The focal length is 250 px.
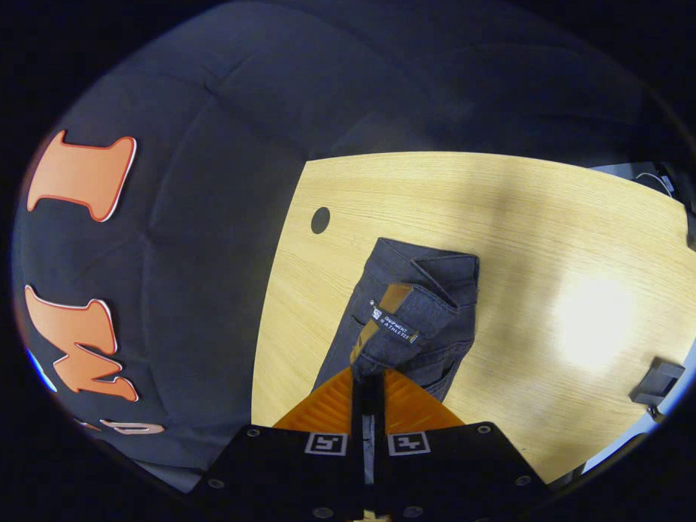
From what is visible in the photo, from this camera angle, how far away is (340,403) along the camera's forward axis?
0.094m

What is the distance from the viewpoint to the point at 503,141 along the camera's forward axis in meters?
0.536

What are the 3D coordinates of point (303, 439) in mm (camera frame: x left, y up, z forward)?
(17, -71, 62)

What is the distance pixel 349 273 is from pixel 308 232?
0.143 meters

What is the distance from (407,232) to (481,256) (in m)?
0.101

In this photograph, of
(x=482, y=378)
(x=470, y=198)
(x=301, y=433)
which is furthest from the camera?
(x=470, y=198)

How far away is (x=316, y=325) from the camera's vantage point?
1.270 ft

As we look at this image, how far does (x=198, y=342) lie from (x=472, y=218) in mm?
583

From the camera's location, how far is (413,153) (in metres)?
0.306

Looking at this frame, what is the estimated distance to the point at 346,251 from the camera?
0.363 meters

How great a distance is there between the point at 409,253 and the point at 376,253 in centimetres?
4.9

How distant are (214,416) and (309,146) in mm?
928

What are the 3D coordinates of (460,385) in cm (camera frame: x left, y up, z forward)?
(-12.0, -15.2, 20.6)

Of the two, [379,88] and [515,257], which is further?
[379,88]

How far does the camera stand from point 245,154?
40.1 cm

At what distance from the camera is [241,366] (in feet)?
1.755

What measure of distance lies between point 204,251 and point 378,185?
349mm

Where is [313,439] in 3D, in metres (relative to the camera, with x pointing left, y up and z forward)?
(0.014, -0.071, 0.062)

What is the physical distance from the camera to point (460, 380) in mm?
208

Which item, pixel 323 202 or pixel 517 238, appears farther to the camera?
pixel 323 202

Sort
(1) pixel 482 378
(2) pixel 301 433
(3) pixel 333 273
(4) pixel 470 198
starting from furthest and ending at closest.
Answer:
1. (3) pixel 333 273
2. (4) pixel 470 198
3. (1) pixel 482 378
4. (2) pixel 301 433

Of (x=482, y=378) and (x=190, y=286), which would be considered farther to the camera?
(x=190, y=286)

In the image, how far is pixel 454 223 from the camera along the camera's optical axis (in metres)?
0.249
